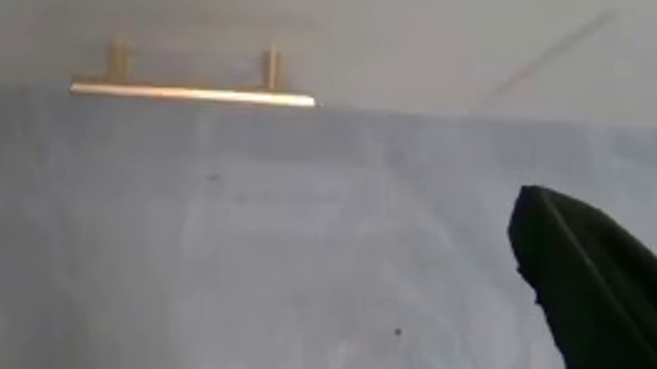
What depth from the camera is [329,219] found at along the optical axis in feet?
2.298

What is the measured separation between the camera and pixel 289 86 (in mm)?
571

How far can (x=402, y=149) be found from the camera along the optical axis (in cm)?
72.1

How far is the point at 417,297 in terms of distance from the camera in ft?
2.318

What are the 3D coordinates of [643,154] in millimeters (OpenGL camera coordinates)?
(257, 24, -762)

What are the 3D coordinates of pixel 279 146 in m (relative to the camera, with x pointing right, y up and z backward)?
(-0.043, 0.031, -0.700)

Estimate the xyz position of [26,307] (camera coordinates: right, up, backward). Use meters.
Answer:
(-0.248, -0.102, -0.642)

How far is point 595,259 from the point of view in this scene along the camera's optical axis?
0.114 m

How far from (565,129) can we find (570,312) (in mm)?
658

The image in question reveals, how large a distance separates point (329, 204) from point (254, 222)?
0.065 meters

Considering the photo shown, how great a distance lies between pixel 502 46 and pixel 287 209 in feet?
0.817

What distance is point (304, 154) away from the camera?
706mm

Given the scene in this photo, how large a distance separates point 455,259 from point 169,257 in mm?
238

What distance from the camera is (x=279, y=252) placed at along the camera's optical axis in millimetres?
689

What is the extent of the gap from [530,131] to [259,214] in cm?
24.2

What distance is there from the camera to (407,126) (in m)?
0.731

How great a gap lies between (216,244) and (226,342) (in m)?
0.081

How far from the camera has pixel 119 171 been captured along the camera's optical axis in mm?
671
